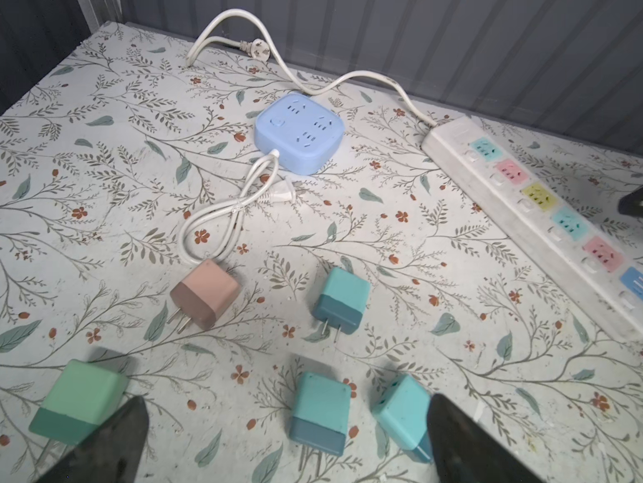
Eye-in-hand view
Going sideways, which direction moves the gripper away from the rounded pale blue socket hub located at (298, 128): right or left?

Left.

how far and which way, in camera directions (left/right, up/down, forward/back), is the rounded pale blue socket hub located at (298, 128) from the blue cube socket located at (340, 307)? (in cm) No need to be exact.

Left 3 cm, up 19 cm, forward 10 cm.

